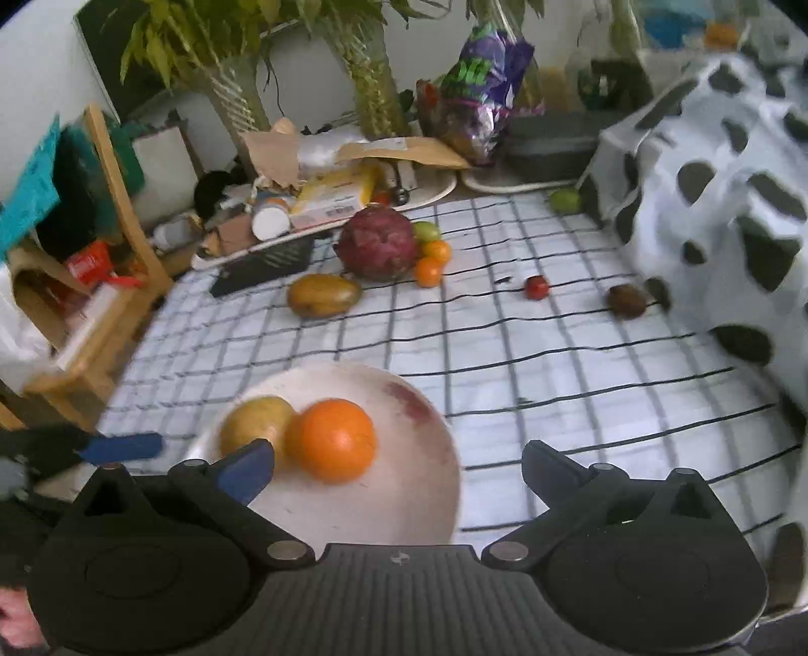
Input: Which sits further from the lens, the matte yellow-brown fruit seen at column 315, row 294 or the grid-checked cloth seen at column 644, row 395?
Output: the matte yellow-brown fruit
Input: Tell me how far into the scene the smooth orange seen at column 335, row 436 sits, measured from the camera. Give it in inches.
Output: roughly 8.1 in
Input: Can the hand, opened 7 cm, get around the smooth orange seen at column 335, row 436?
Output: yes
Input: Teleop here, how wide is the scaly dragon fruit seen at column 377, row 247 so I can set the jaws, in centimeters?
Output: roughly 7.7 cm
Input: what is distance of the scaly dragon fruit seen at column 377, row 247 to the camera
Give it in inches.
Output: roughly 13.2 in
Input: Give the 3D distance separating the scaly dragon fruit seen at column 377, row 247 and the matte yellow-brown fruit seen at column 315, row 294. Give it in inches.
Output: roughly 2.8 in
